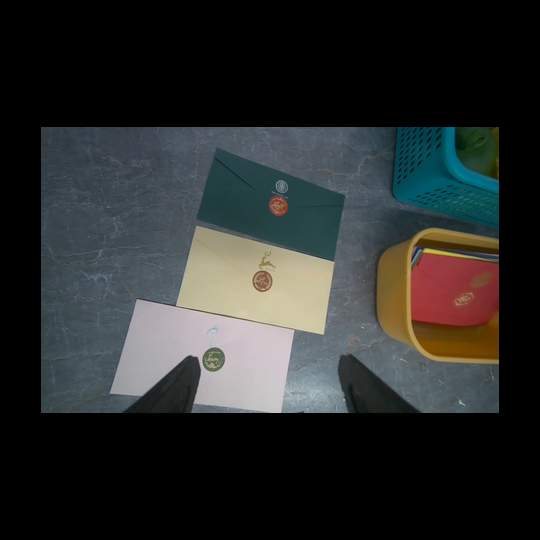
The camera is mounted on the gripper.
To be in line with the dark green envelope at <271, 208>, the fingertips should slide 0.005 meters right.
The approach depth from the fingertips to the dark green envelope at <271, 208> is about 0.202 meters.
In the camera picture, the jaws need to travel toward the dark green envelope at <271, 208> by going up.
